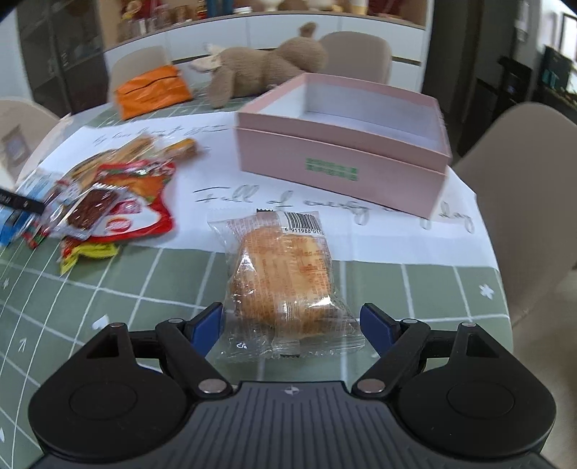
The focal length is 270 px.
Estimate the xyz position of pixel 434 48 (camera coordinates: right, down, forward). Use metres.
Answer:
(1.660, -2.254, 2.166)

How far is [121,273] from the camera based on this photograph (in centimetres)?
18.8

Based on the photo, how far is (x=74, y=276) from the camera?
185mm

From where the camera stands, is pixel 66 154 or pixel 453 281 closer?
pixel 453 281

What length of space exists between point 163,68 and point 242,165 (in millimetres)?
372

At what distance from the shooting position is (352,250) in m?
0.202

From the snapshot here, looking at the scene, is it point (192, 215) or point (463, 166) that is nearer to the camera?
point (192, 215)

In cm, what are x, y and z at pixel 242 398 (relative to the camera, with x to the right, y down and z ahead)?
(-1.0, 3.4, 5.2)

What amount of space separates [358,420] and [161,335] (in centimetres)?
6.5

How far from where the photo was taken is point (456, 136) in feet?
6.767

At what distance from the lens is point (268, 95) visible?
10.57 inches

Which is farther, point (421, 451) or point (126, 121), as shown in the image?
point (126, 121)

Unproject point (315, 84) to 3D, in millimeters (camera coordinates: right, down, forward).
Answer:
(37, -234, 346)

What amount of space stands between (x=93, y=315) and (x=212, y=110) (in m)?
0.380

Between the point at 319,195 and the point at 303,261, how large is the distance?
12.0 cm

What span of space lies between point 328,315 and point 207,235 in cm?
13.0

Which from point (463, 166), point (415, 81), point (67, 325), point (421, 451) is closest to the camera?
point (421, 451)

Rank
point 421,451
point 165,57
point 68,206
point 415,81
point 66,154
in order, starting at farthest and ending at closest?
point 415,81
point 165,57
point 66,154
point 68,206
point 421,451

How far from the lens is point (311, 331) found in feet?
0.411

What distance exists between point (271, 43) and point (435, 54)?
2495 mm

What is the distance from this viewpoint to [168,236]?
21.4cm

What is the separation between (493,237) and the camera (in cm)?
51.5

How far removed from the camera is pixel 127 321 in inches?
6.31
